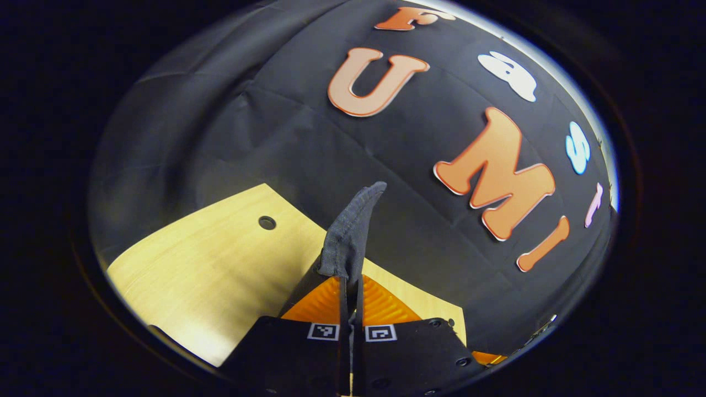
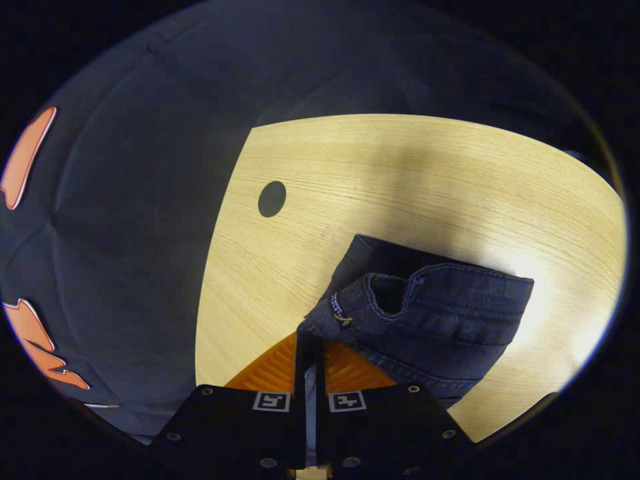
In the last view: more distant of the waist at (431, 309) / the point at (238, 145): The point at (238, 145)
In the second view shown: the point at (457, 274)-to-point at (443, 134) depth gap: 28 mm
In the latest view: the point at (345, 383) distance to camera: 73 mm
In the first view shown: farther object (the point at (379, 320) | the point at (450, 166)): The point at (450, 166)
